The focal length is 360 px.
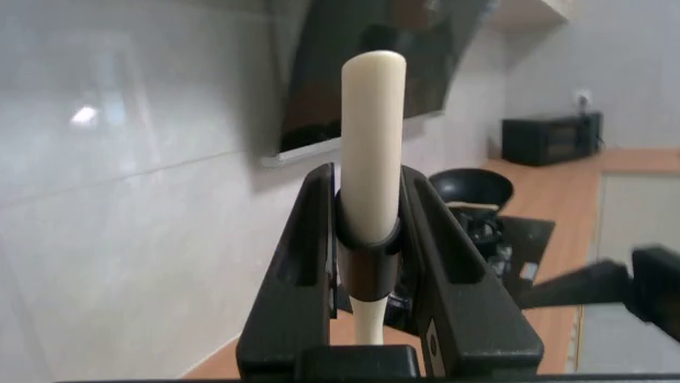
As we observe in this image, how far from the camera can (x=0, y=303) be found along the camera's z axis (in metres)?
0.488

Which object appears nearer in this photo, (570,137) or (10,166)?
(10,166)

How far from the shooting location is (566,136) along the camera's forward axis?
5.889 feet

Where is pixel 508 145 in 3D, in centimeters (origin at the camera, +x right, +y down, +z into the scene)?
(94.0, -25.7, 199.2)

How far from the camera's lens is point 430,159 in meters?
1.440

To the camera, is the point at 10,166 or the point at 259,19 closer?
the point at 10,166

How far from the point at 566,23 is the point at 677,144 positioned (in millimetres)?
810

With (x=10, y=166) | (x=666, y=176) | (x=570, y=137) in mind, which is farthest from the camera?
(x=570, y=137)

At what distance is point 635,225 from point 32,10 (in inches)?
79.38

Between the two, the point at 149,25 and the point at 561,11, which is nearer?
the point at 149,25

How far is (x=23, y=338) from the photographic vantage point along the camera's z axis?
20.12 inches

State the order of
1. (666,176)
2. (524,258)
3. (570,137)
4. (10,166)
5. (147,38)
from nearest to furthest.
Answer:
(10,166), (147,38), (524,258), (666,176), (570,137)

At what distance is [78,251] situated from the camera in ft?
1.826

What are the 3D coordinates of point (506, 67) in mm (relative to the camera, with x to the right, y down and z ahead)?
(994, -741, 2132)

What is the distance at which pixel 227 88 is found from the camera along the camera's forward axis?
0.754 meters

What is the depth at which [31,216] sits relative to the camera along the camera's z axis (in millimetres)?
506

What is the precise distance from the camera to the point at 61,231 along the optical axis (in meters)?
0.537

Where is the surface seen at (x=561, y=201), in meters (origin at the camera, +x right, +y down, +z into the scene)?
(0.830, 0.037, 1.333)

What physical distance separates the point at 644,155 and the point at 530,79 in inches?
27.45

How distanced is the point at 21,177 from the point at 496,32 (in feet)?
6.885

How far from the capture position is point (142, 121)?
61.8 centimetres

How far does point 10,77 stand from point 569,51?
2281mm

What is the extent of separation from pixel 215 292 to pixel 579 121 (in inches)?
73.92
